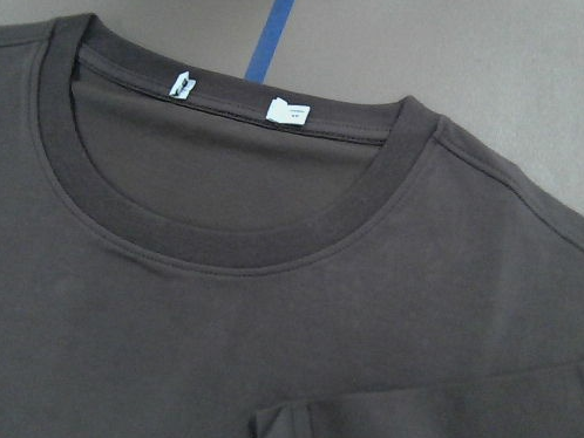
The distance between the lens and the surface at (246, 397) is 21.2cm.
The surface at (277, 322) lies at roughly 22.5cm from the camera.
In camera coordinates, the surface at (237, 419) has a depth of 20.9cm.
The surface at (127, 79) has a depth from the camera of 27.3cm.
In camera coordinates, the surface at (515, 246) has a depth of 23.9cm.
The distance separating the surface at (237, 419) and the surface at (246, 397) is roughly 0.9cm.
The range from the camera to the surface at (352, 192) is 24.9cm.
